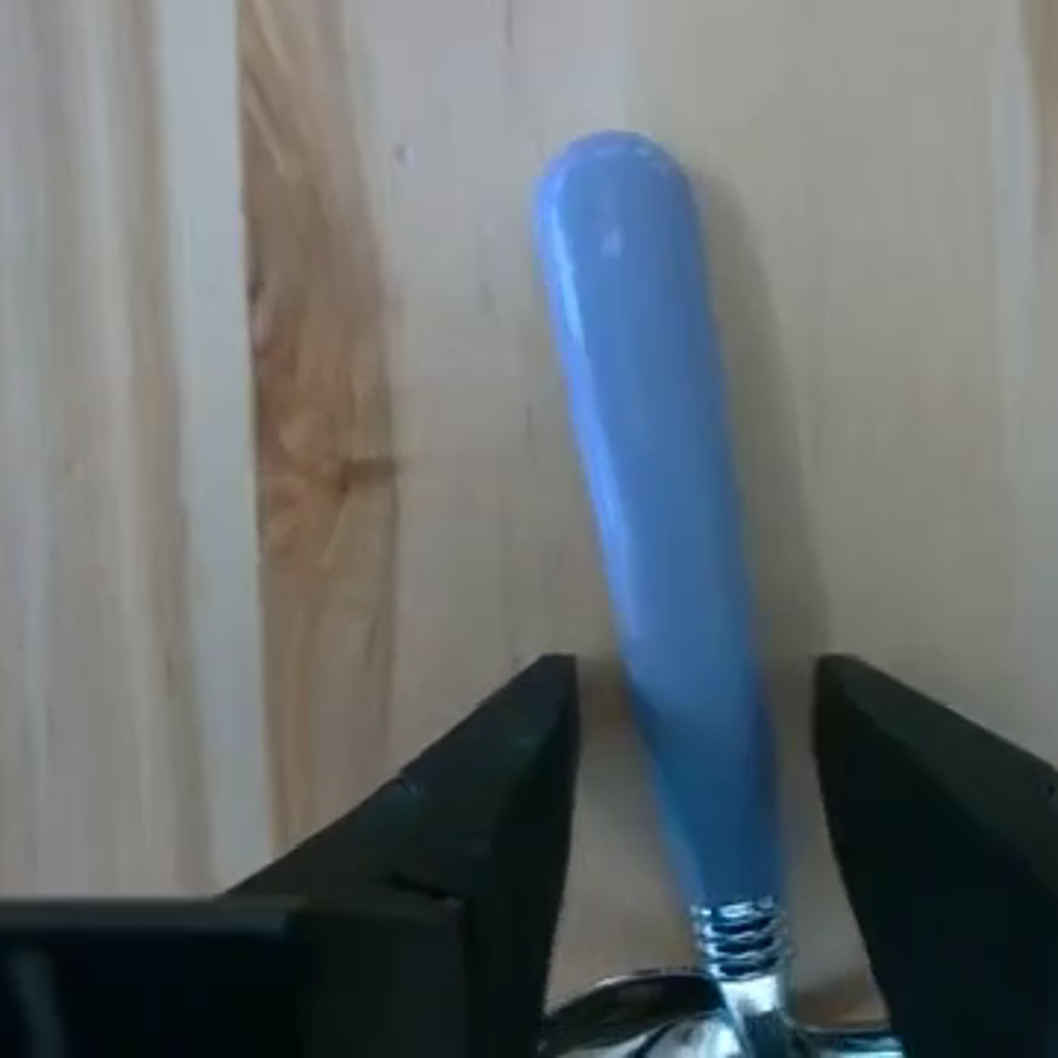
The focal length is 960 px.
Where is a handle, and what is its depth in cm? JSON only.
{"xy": [618, 224], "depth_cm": 8.5}
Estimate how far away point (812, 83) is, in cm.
9.9
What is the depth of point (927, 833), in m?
0.076
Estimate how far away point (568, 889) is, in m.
0.099
